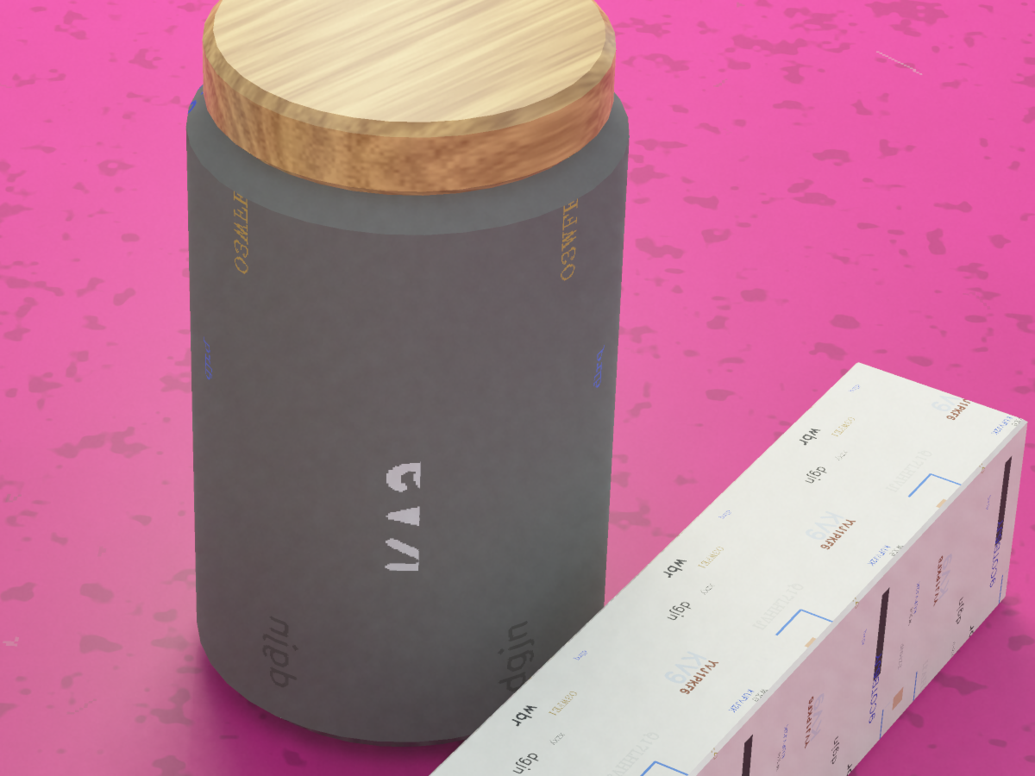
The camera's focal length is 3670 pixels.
distance from the jar at pixel [402, 351] to the spot at [291, 184] (cm)? Return JSON.
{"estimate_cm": 3.7}
How far does the jar at pixel [402, 351] lie from the point of view of this shot (cm)? Return JSON.
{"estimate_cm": 66.7}
What is the distance between the spot at [547, 73] and the spot at [768, 438], measured point to point (cm)? Return JSON.
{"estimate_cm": 17.8}
For this image, determine the depth of the spot at [847, 718]. Measure in cm. Return JSON.
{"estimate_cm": 70.9}
At what distance from the camera does the spot at [768, 438] appear (cm)? Return JSON.
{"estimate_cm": 82.0}
The spot at [669, 418] nearer to the lens than the spot at [408, 346]? Return JSON.
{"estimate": false}
What distance is the spot at [291, 184] from the camera at (cm)? Return JSON.
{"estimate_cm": 65.9}
does the spot at [547, 73] sit further than 100 centimeters away from the lens
Return JSON.
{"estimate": false}
